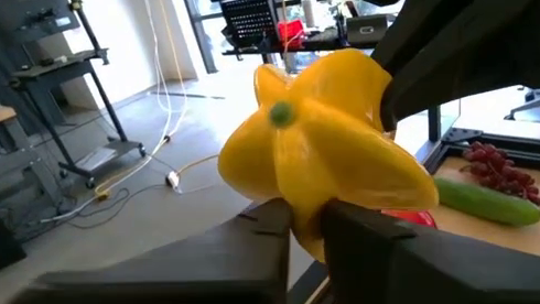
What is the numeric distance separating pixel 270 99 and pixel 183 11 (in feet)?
16.755

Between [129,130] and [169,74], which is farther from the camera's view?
[169,74]

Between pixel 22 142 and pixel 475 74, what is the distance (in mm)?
3201

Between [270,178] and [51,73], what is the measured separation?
3434 millimetres

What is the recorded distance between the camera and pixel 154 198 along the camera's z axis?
264.0cm

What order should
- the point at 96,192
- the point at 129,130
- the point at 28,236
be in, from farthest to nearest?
the point at 129,130
the point at 96,192
the point at 28,236

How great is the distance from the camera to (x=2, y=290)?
2007 mm

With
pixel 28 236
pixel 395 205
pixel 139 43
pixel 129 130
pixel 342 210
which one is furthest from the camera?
pixel 139 43

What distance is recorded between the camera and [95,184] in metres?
3.047

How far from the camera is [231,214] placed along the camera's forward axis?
7.378 feet

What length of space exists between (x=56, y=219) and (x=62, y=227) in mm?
119

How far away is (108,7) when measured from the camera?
4.512m

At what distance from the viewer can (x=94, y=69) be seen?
3.194 m

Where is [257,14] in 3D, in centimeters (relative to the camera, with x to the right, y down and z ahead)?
(-10.0, -109.7, 286.2)

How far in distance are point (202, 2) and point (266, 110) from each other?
16.421 feet

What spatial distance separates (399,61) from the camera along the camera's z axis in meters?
0.148

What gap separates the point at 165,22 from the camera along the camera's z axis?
15.937ft

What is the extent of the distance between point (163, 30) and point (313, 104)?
5.296 meters

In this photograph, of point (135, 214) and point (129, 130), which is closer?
point (135, 214)

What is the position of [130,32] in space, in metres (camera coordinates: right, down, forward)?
(-1.853, -1.590, 4.782)

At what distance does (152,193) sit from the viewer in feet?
8.920

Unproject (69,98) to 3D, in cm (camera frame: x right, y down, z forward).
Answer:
(-266.8, -71.3, 480.0)

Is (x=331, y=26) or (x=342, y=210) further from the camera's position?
(x=331, y=26)
